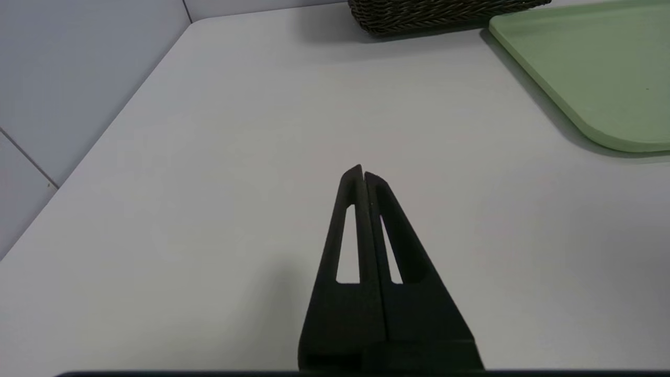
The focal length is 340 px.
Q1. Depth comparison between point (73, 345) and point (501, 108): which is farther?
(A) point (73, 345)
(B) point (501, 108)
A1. B

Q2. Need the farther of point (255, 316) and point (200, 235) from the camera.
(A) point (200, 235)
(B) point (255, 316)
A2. A

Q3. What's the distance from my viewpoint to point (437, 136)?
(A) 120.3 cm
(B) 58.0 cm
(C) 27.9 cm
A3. C

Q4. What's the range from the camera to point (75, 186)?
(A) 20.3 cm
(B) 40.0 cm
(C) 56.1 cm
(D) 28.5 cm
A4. D

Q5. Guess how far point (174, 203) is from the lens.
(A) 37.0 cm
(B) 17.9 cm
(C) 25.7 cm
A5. C

